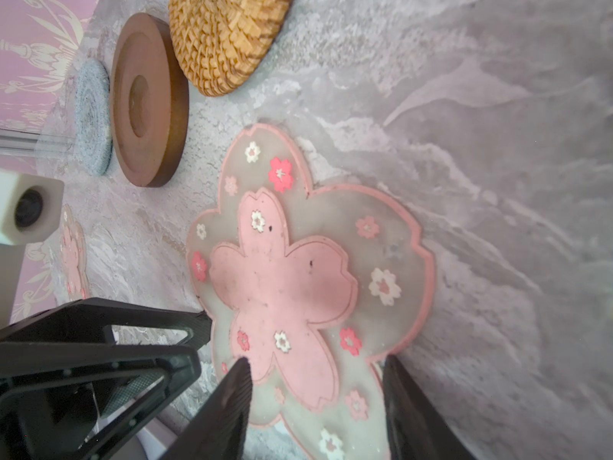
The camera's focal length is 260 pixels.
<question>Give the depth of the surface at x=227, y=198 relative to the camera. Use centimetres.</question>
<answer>The camera is 14 centimetres from the surface at x=227, y=198.</answer>
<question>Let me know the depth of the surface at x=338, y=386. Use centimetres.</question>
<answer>Maybe 11 centimetres.</answer>
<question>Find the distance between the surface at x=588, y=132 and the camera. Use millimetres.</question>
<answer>It's roughly 58 millimetres from the lens.</answer>
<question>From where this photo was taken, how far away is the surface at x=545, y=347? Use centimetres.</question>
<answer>Roughly 7 centimetres from the viewpoint.</answer>
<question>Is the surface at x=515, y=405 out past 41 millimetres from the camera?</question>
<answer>Yes</answer>
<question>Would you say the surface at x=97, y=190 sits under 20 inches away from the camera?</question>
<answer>Yes</answer>
